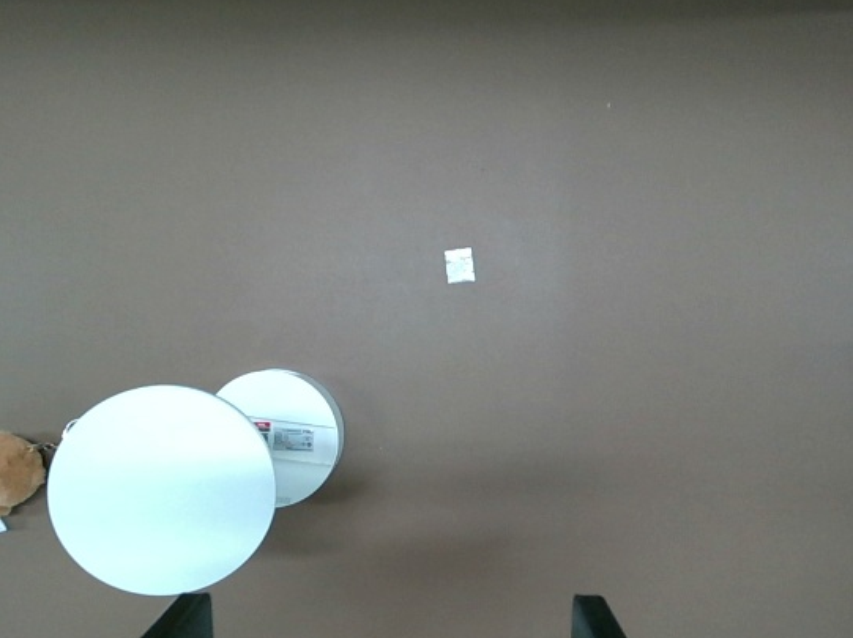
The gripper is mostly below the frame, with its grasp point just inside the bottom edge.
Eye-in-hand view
Input: Determine the lateral and vertical displacement of the end effector required to align it with the small scrap at pixel (459,267) in the gripper's frame.
Output: For a straight-on approach to the small scrap at pixel (459,267), shift the end effector 3 centimetres right and 13 centimetres up.
Input: what is distance of the small scrap at pixel (459,267) to the camera
Output: Looking through the camera, the small scrap at pixel (459,267) is about 54 centimetres away.
